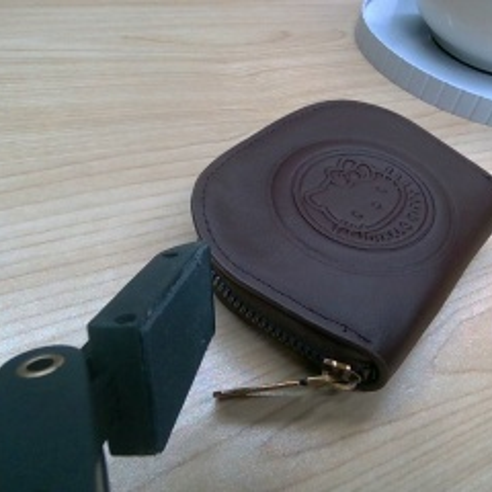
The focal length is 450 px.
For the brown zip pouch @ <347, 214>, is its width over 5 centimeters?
Yes.
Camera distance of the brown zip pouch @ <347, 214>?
15 centimeters.
